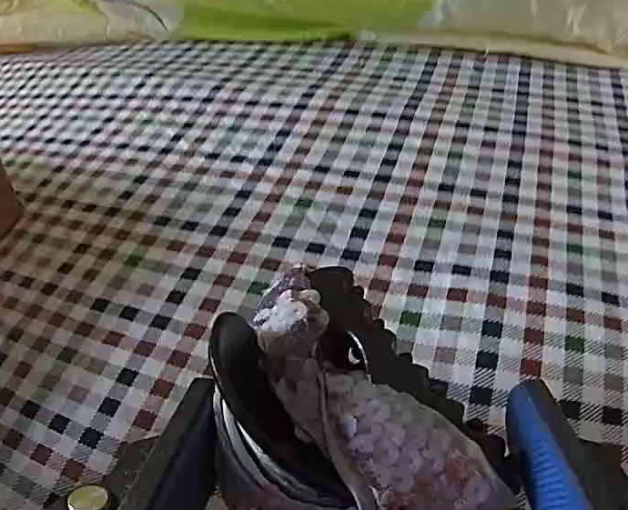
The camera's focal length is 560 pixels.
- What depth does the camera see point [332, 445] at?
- 95 mm
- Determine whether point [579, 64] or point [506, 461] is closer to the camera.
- point [506, 461]
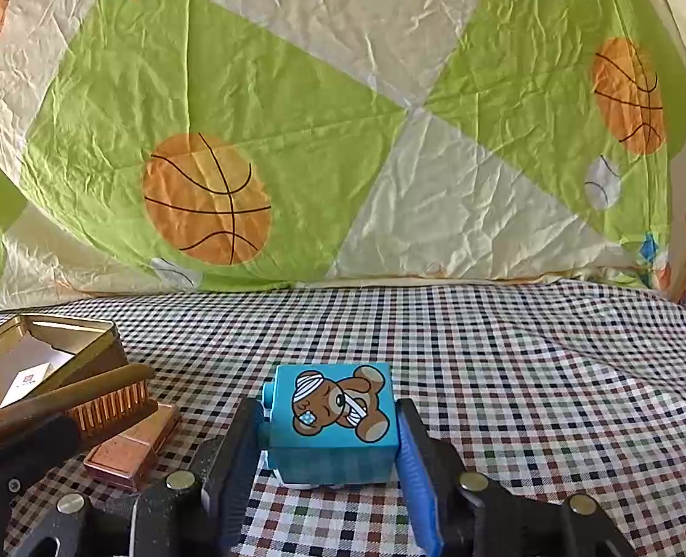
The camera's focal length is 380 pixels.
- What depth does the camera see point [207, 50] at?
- 345 mm
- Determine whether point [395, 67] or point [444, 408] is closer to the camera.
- point [444, 408]
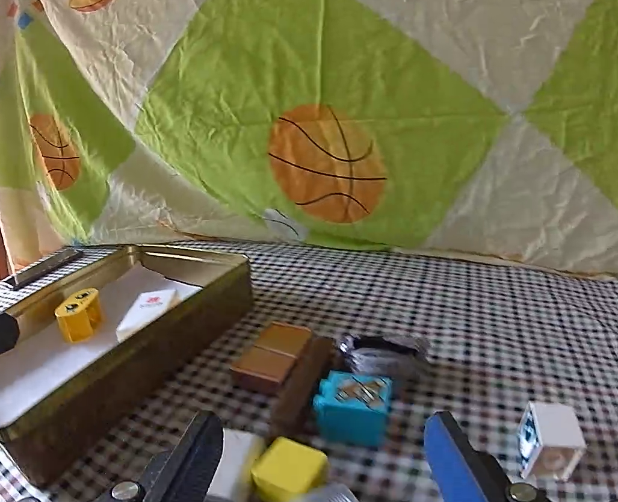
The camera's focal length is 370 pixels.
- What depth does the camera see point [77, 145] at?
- 557 mm
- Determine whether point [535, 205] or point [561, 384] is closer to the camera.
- point [561, 384]
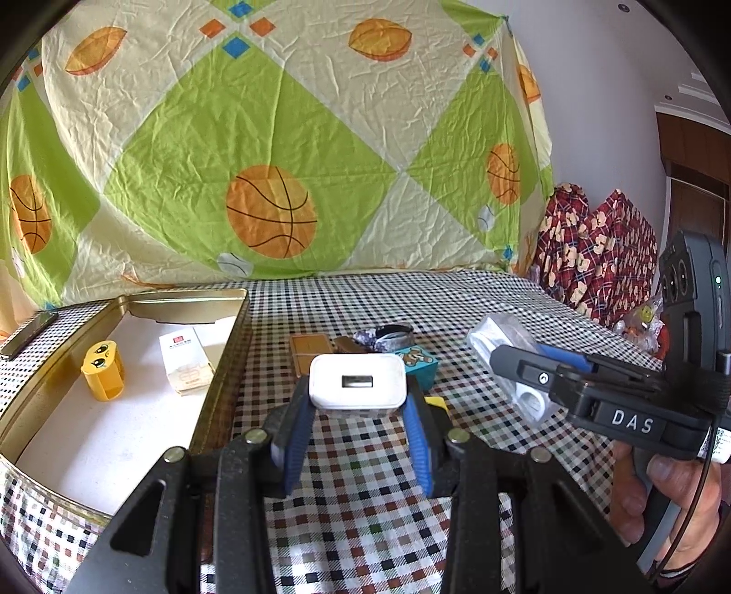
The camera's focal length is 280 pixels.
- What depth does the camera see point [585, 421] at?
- 80 mm
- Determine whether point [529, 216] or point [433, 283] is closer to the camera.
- point [433, 283]
